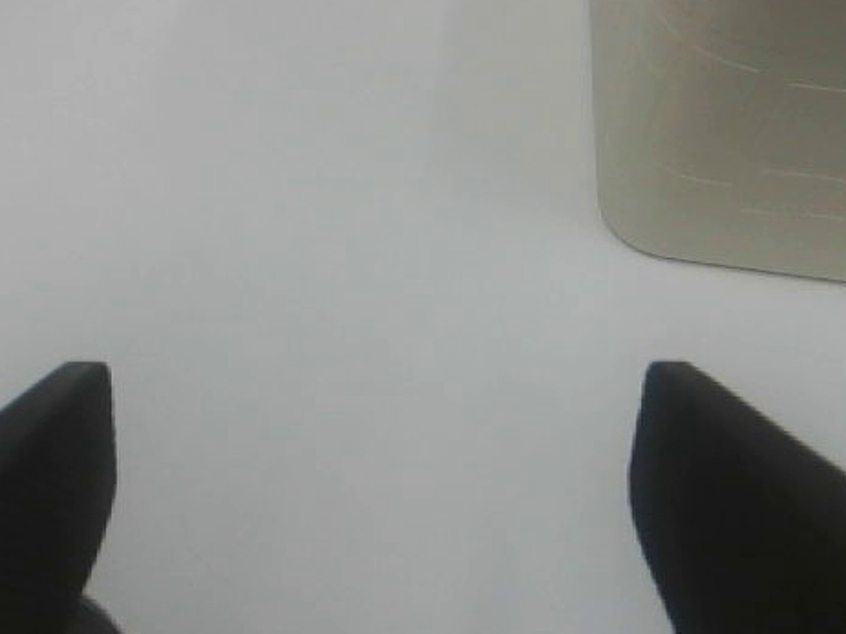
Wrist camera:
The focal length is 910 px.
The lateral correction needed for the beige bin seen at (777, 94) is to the right.
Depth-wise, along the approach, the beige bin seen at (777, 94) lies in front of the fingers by 237 millimeters.
